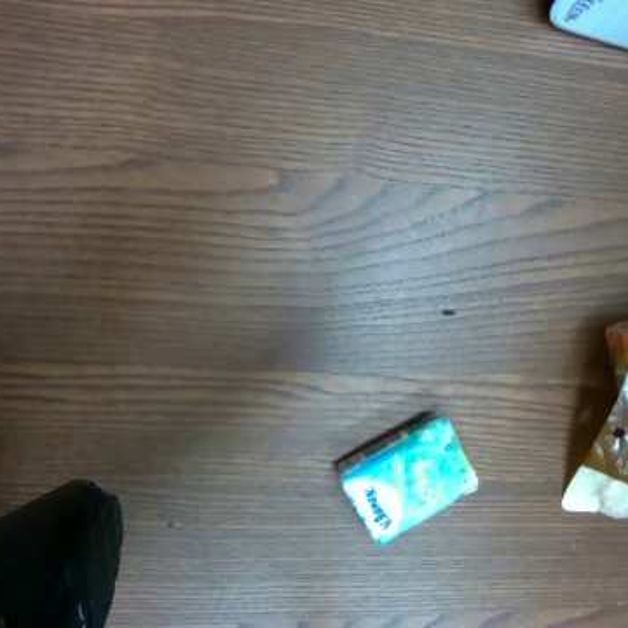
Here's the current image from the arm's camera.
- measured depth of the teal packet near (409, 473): 0.341 metres
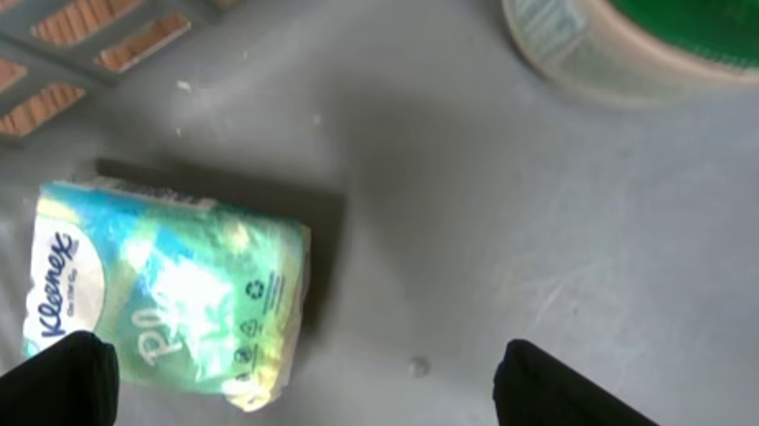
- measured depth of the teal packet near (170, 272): 0.133 metres
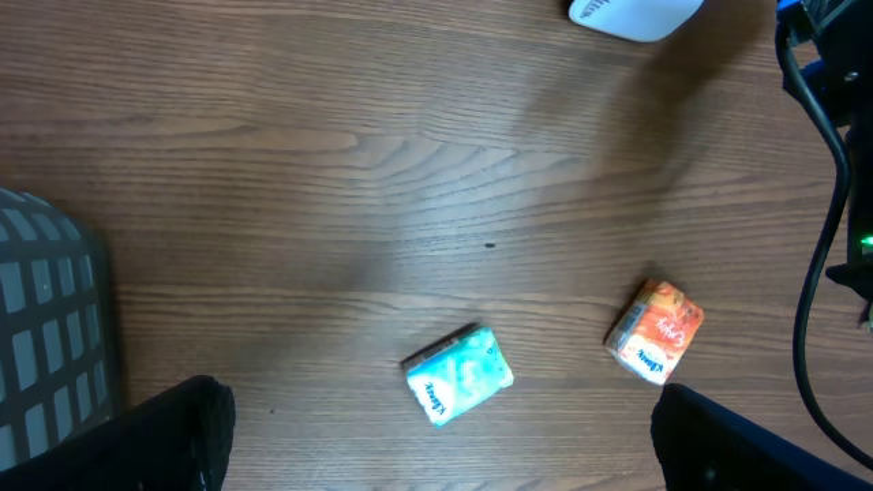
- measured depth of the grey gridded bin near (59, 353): 0.233 metres
